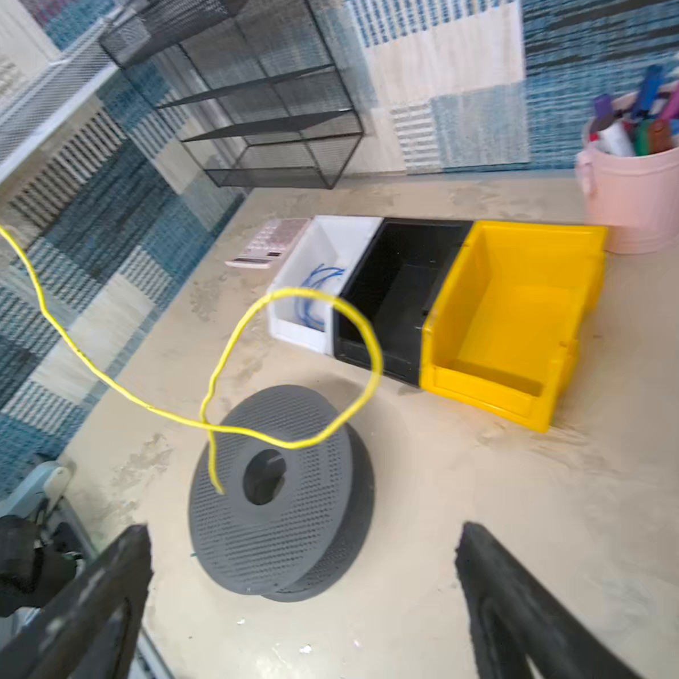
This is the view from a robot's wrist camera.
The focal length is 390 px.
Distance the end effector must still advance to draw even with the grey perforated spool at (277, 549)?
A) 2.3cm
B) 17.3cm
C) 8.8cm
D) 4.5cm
B
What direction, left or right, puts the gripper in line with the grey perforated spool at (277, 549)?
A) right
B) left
B
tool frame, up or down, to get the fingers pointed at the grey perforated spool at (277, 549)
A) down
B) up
A
